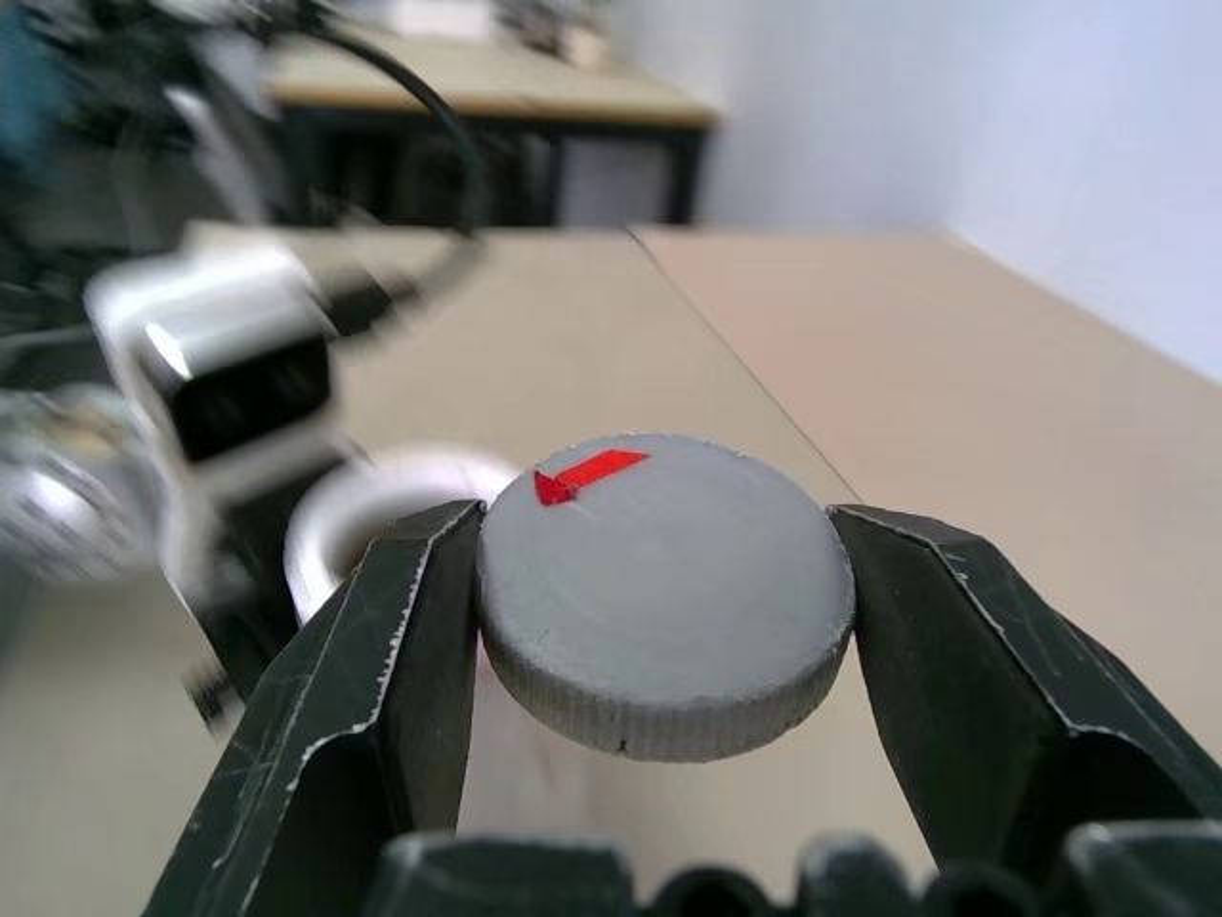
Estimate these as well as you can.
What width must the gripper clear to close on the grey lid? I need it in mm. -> 45 millimeters
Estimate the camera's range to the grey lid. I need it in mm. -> 93 millimeters
